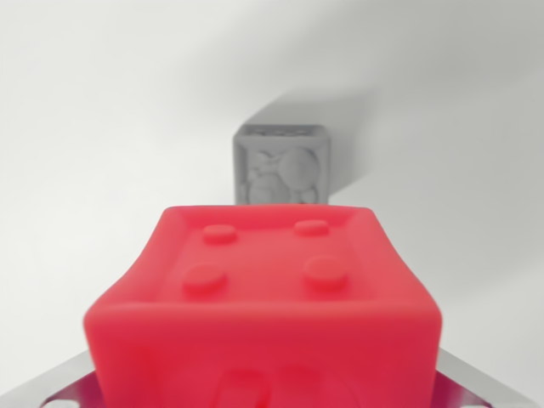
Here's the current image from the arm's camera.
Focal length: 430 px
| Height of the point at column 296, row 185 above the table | 5.0 cm |
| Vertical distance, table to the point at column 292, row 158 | 5.0 cm |
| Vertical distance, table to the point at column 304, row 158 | 5.0 cm |
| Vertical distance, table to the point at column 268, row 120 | 0.0 cm |
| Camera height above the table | 28.5 cm |
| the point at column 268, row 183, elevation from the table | 5.0 cm |
